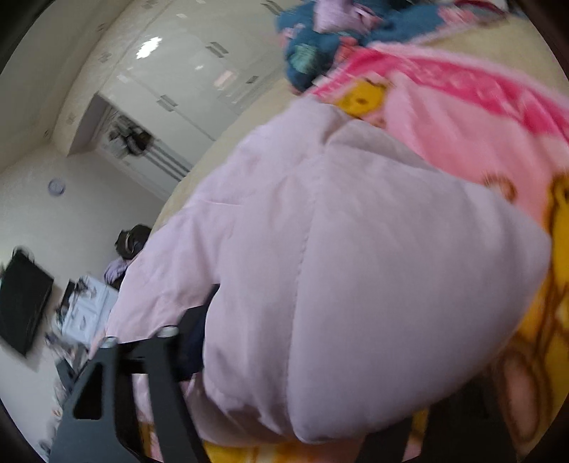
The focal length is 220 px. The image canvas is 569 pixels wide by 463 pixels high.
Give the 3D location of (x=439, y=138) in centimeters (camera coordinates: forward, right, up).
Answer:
(14.2, 13.8, 8.4)

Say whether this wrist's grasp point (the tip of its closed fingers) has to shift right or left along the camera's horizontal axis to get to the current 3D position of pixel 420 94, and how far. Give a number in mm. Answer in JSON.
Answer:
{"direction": "right", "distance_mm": 166}

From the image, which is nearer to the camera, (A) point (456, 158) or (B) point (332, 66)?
(A) point (456, 158)

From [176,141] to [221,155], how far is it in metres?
1.760

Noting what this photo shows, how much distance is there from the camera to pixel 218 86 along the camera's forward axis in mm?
1877

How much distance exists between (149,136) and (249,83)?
162.5 cm

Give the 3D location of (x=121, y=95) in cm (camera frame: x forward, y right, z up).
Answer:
(158.1, -183.2, 156.4)

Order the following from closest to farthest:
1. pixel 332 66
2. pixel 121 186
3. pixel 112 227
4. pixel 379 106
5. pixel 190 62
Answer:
pixel 379 106
pixel 332 66
pixel 190 62
pixel 112 227
pixel 121 186

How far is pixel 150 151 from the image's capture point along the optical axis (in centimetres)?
260.5

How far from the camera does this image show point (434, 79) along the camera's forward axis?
182mm

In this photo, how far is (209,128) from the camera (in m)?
2.155

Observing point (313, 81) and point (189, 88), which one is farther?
point (189, 88)

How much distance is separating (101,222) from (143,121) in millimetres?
1252

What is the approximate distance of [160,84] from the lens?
167.7 cm

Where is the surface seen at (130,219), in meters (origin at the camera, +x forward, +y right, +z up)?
(2.308, -1.967, 0.186)

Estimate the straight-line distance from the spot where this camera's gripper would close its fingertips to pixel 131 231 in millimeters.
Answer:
2413

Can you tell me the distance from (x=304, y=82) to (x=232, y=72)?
6.267 ft

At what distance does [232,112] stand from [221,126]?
0.205 meters

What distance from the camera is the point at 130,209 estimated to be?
2.401 meters

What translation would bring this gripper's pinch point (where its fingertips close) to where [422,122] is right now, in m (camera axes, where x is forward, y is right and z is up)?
(0.036, 0.138, 0.148)

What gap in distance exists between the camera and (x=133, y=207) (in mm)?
2470

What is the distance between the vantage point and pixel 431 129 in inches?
6.00

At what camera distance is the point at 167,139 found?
2085 mm

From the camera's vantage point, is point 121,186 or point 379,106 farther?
point 121,186

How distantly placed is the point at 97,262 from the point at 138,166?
174.8 cm

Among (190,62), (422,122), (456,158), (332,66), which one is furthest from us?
(190,62)
